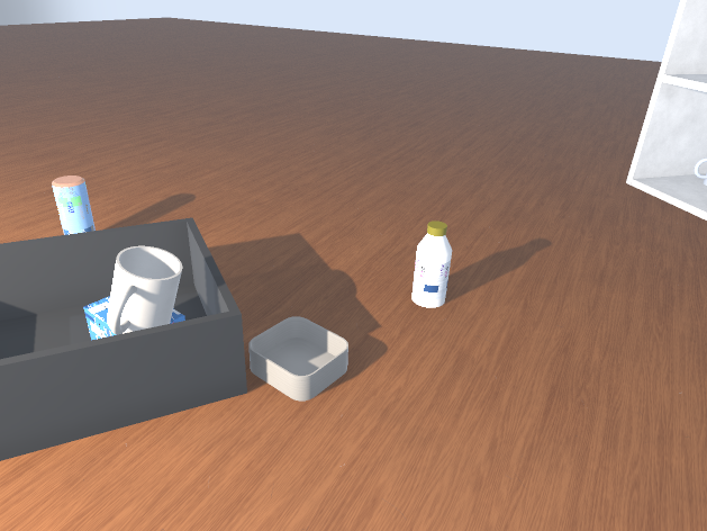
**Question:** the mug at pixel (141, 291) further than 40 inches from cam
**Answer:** Nope

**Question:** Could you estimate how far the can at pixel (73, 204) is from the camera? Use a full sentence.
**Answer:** The distance from the camera to the can at pixel (73, 204) is 36.8 inches.

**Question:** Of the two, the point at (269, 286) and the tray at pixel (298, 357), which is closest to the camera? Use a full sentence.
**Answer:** Of the two, the point at (269, 286) and the tray at pixel (298, 357), the one nearest the camera is the tray at pixel (298, 357).

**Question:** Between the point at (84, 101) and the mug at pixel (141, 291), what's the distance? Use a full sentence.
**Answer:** The direct distance between the point at (84, 101) and the mug at pixel (141, 291) works out to 72.2 inches.

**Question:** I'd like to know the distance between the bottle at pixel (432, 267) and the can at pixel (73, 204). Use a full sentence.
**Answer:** Going straight from the bottle at pixel (432, 267) to the can at pixel (73, 204) covers 25.2 inches.

